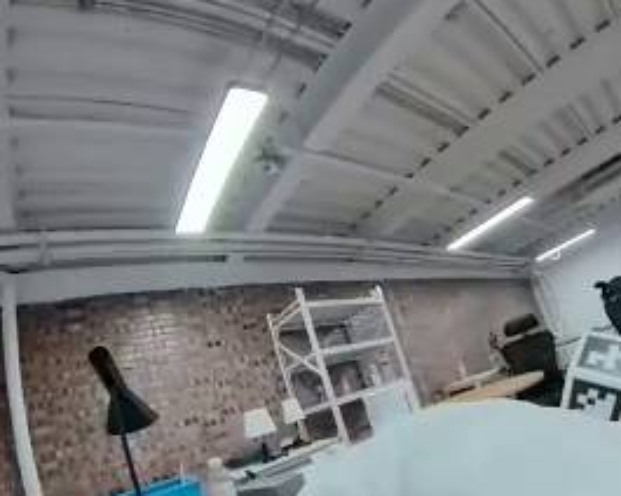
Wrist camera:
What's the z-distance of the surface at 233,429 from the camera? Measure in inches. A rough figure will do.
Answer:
105 in
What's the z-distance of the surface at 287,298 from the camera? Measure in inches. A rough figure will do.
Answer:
143 in
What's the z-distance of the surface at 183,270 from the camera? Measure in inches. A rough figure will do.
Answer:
127 in
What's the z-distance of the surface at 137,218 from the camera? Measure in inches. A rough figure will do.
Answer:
122 in
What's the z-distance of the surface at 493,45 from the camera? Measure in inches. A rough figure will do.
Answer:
91 in
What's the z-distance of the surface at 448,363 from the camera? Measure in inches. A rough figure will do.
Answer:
166 in
